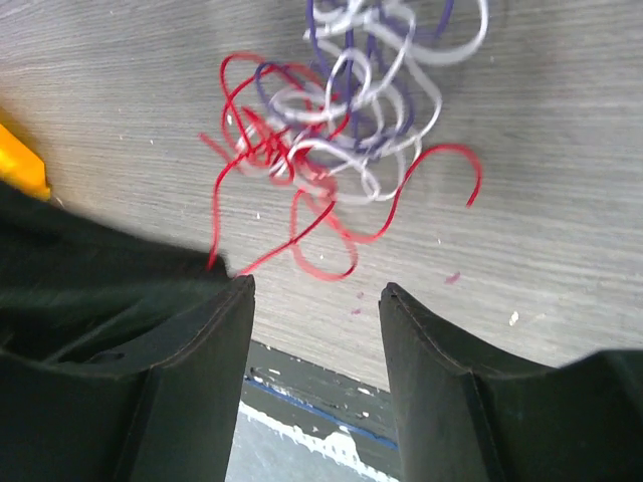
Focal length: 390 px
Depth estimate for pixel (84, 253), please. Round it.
12 cm
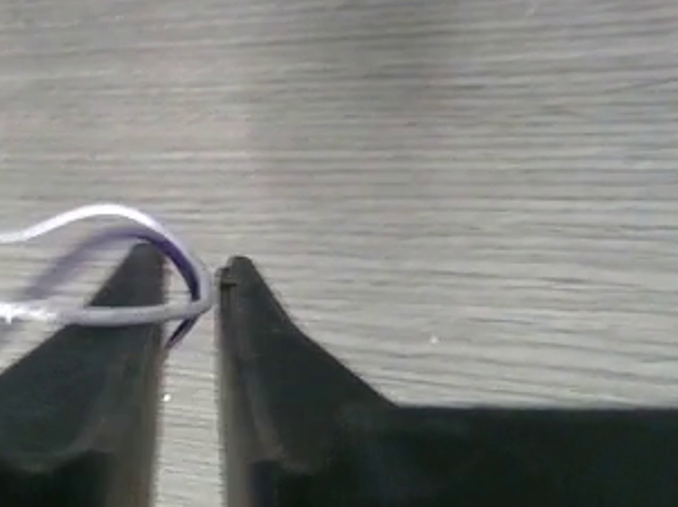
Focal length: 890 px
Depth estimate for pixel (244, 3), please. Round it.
17 cm
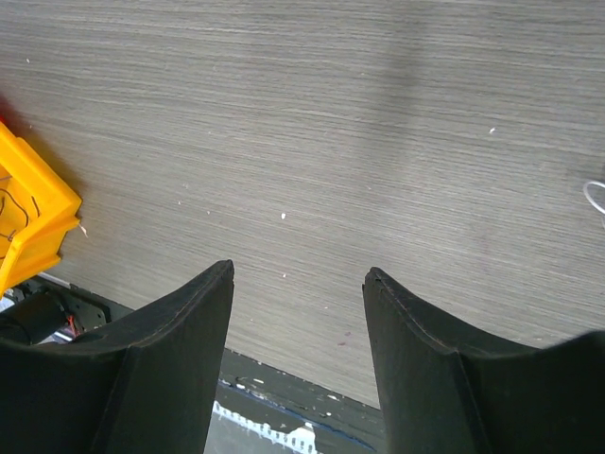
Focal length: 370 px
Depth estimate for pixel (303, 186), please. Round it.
30 cm
